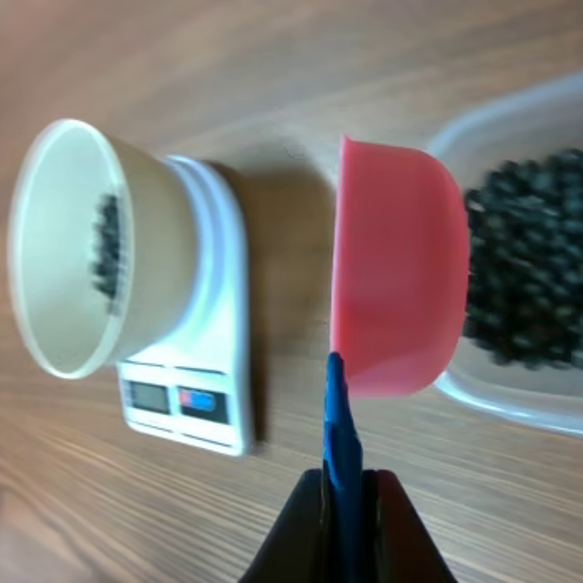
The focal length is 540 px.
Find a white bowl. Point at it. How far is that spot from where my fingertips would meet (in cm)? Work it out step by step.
Where the fingertips would meet: pixel (351, 497), depth ≈ 9.5 cm
White bowl: pixel (82, 333), depth ≈ 40.4 cm
Ahead = object depth − fingertip depth = 40.4 − 9.5 = 30.9 cm
Right of the fingertips ≈ -20.3 cm
Down from the fingertips ≈ -0.8 cm
Distance = √(ahead² + right² + down²) = √(30.9² + (-20.3)² + (-0.8)²) = 37.0 cm
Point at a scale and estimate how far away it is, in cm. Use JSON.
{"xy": [182, 377], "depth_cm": 41.0}
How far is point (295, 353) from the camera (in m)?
0.37
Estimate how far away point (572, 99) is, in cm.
18.2
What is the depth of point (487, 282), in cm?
23.1
